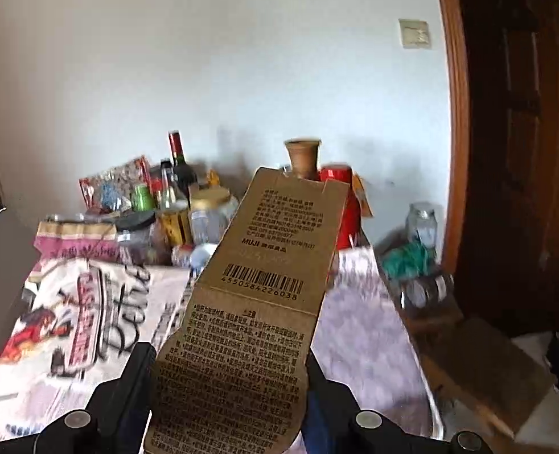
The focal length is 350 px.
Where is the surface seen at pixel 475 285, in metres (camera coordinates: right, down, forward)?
(1.166, 0.299, 1.808)

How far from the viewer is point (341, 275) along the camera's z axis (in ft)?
2.175

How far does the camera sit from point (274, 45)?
0.826 meters

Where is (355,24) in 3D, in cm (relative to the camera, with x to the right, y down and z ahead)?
(22.0, -53.5, 80.4)

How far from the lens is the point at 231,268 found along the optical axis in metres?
0.120

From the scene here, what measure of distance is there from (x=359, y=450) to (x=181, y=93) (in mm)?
936

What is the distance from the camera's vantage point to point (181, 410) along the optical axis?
0.092m

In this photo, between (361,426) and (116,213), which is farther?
(116,213)

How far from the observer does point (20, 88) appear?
31.48 inches

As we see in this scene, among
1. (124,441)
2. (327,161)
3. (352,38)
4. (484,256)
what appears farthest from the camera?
(484,256)

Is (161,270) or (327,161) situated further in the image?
(327,161)

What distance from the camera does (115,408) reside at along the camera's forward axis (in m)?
0.076

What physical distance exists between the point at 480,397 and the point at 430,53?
2.852ft

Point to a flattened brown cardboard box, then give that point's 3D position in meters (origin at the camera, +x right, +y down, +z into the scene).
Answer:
(257,312), at (-0.007, 0.027, 0.109)

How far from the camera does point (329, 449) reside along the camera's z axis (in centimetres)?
6.9

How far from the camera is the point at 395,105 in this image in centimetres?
89.9

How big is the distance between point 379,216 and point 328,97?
0.378 meters

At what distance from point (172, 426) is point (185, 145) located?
2.981ft
